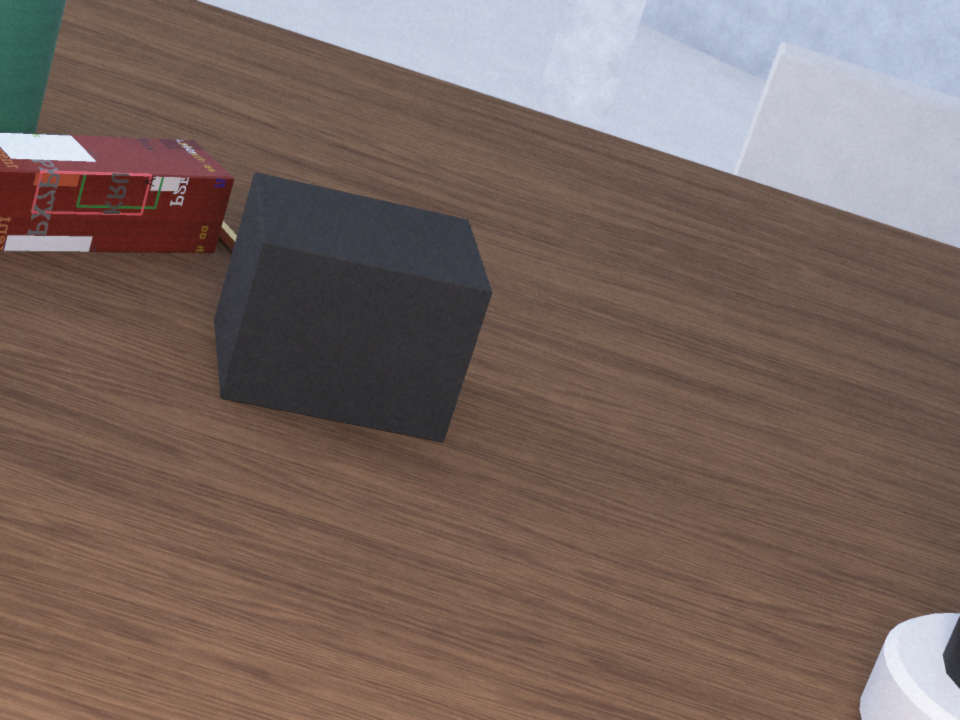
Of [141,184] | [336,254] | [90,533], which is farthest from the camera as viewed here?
[141,184]

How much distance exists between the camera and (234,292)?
1043 millimetres

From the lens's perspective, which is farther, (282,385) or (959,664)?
(282,385)

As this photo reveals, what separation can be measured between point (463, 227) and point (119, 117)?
29.0cm

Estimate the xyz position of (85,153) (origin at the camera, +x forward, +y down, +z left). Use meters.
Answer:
(1.112, -0.096, 0.184)

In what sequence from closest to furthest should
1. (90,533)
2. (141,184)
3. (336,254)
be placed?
(90,533), (336,254), (141,184)

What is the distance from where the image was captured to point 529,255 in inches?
50.24

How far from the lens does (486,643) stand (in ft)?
2.969

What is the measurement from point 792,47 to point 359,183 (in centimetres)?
121.4

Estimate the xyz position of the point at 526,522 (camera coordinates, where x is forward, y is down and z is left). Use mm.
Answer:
(1002, 68, -20)

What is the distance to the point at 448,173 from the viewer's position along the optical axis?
4.438 ft

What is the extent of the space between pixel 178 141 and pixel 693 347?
0.283 m

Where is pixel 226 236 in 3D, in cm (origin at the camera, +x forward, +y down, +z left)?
(116.4, -6.0, 12.4)

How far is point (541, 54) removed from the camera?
4302mm

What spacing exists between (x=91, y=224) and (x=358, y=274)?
0.169 meters

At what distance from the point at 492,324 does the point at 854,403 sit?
19.5cm

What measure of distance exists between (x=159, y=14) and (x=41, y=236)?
0.390 metres

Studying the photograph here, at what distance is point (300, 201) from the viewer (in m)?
1.042

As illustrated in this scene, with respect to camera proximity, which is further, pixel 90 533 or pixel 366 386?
pixel 366 386

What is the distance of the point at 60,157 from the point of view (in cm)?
109.9

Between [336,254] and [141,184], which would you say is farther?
[141,184]

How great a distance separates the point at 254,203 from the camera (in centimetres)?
103.8

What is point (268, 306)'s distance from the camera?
1004mm
